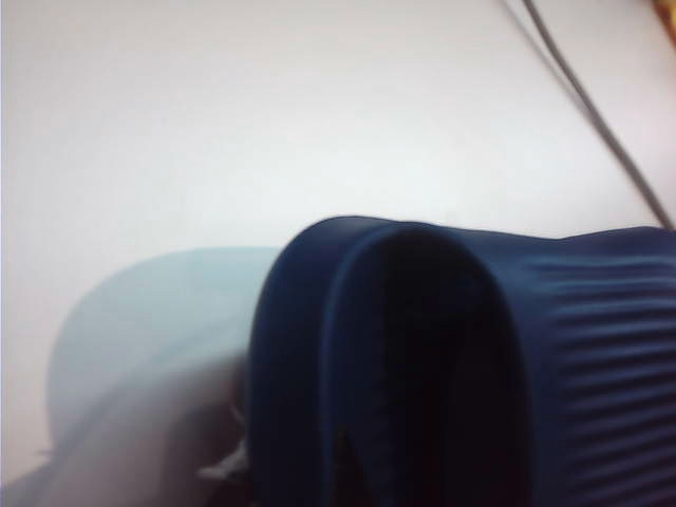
what depth is point (280, 150) at
[mm] No need to be exact. Answer in JSON.
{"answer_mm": 192}
Depth estimate for point (625, 385), please. [mm] No need to be exact. Answer in JSON.
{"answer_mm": 134}
Which would the camera see as farther away: point (69, 264) or point (286, 71)? Answer in JSON.
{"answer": "point (286, 71)"}
Point (89, 353) and point (177, 76): which one is nearer to the camera? Answer in JSON.
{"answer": "point (89, 353)"}
how far is it point (260, 42) to point (286, 71)
[mm] No need to be exact. Answer in JSON.
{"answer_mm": 16}
From the camera, how far is point (260, 42) (mm)? No need to be exact. Answer in JSON.
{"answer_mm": 206}
Estimate, in the real 3D scene, the distance from point (177, 76) to point (69, 264). [mm] No need to be exact. Answer in JSON.
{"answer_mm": 81}
